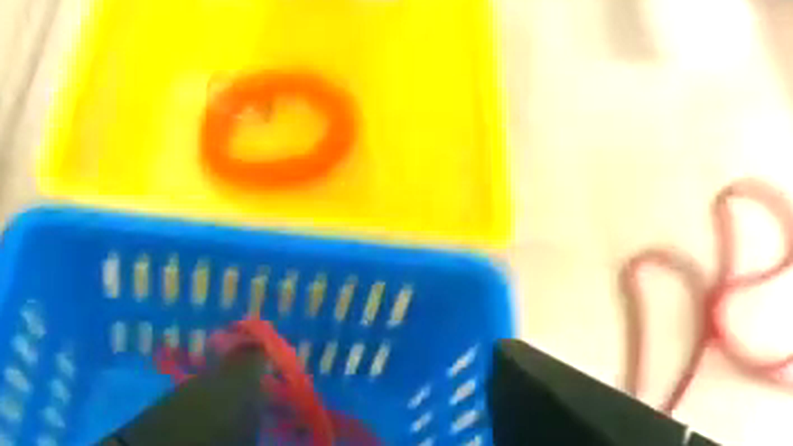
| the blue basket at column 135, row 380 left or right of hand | Left. |
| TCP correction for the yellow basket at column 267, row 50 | Left: 3.0 cm; up: 3.2 cm. |
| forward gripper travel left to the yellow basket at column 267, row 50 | 18.5 cm. |
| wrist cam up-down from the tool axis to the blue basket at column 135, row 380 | Down: 4.7 cm. |
